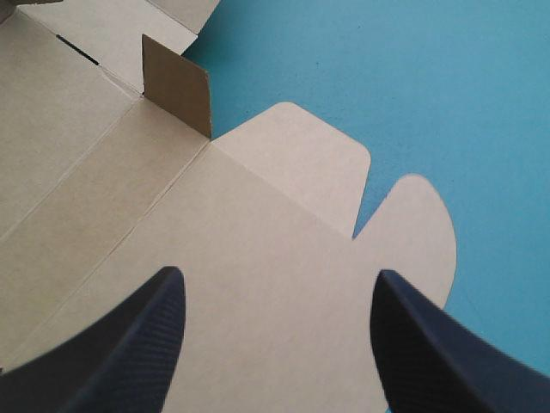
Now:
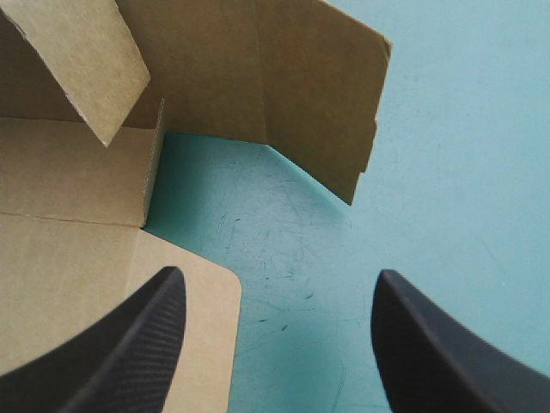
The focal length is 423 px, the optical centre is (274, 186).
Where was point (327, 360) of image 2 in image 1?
[320, 388]
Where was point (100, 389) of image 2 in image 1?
on the gripper
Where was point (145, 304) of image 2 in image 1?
on the gripper
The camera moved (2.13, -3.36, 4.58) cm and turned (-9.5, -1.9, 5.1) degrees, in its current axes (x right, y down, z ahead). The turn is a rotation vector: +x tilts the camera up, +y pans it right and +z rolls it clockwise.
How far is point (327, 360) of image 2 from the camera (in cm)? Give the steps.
In image 1: (320, 388)
Lens distortion: small
With the camera's turn undone = (320, 388) rotated by (9.5, 1.9, -5.1) degrees = (345, 303)
Parallax in y = 303 - 360 = -57 px
Pixels from centre = 303 - 186 = 117 px
Depth = (focal length × move down - pixels from centre × move ahead) / parallax = (423 × (-3.36) - 117 × 4.58) / (-57) = (-1421.28 - 535.86) / (-57) = -1957.14 / (-57) = 34.3 cm
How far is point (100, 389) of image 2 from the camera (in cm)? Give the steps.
In image 1: it moves with the camera, so can't triangulate
Depth ≈ 6.9 cm
